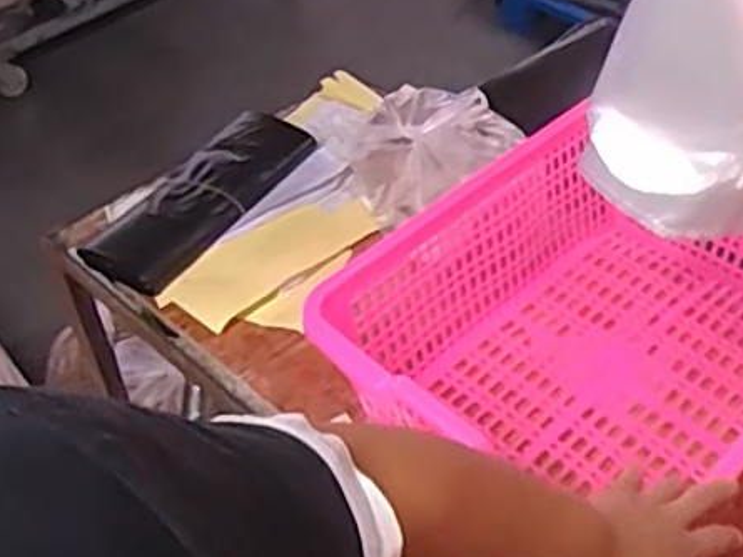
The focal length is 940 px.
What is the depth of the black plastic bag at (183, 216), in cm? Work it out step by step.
Edge pixels: (108, 279), (297, 126)
True size: about 30.0 cm
Size in the image = sqrt((297 - 108)^2 + (279 - 126)^2) = 243 px
Distance = focal length * true size / size in the image = 940 * 30.0 / 243 = 116.0 cm
